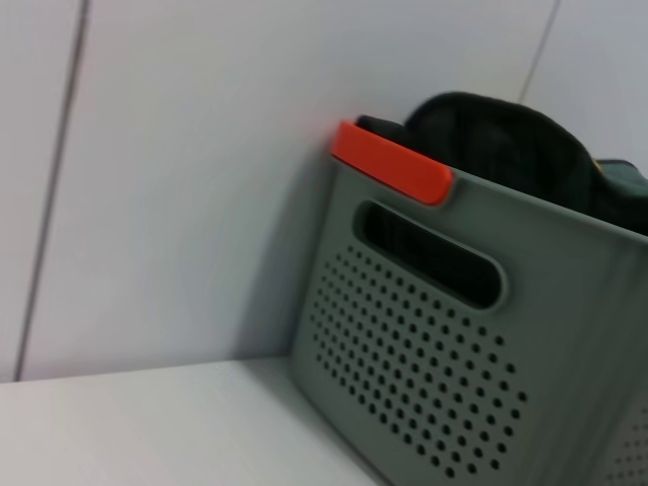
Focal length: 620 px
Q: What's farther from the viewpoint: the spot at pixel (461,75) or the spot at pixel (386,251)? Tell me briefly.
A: the spot at pixel (461,75)
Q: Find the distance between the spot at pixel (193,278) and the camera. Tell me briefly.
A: 39.7 cm from the camera.
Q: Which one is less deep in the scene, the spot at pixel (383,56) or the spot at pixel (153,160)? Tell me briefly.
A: The spot at pixel (153,160), by the look of it.
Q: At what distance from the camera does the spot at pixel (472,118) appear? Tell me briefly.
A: About 40.1 cm from the camera.
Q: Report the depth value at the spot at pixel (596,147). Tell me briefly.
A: Close to 72.0 cm.
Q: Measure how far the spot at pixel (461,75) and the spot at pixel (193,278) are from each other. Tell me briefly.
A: Around 26.0 cm, point to point.
